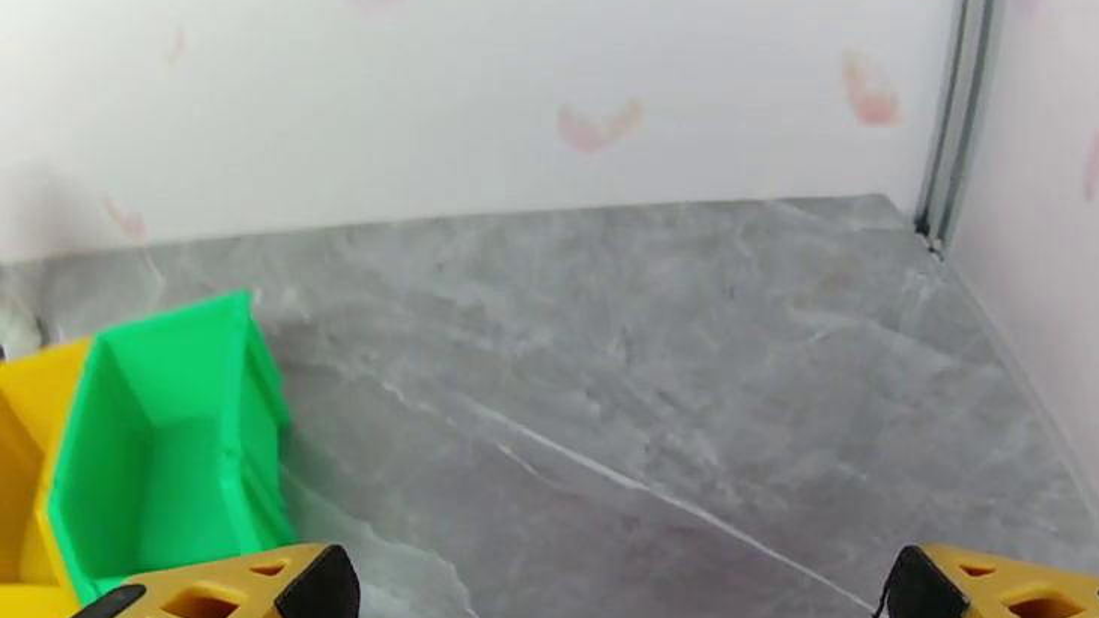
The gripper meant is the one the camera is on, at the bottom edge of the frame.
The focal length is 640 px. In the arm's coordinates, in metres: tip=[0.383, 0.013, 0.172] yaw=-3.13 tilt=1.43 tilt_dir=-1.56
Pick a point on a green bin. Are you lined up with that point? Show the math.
Green bin: at (169, 457)
Spot straight below the gripper: below the image
Offset right in the image ≈ -0.276 m
Offset up in the image ≈ 0.137 m
Image right, in the arm's axes = (cos(yaw), sin(yaw)) = (cos(-3.13), sin(-3.13)) = (-1.000, -0.012)
Image up, in the arm's axes = (-sin(yaw), cos(yaw)) = (0.012, -1.000)
Move = offset right * image right + offset up * image up = -0.276 * (-1.000, -0.012) + 0.137 * (0.012, -1.000) = (0.278, -0.134) m
New position = tip + move = (0.383, 0.013) + (0.278, -0.134) = (0.661, -0.121) m
Distance to move = sqrt(0.278^2 + (-0.134)^2) = 0.309 m
Lined up (within 0.02 m)? 0.309 >= 0.02, so no
